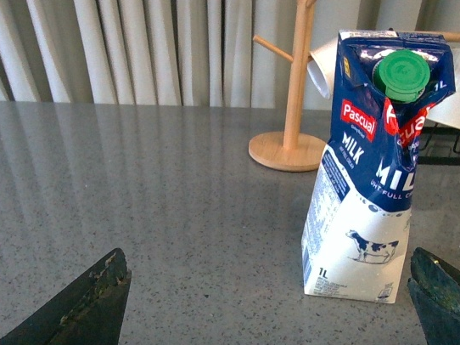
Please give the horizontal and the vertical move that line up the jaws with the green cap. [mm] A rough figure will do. To point right at the green cap, I need to shift 93 mm right and 26 mm up.
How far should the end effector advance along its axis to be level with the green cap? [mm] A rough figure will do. To be level with the green cap, the gripper must still advance 128 mm.
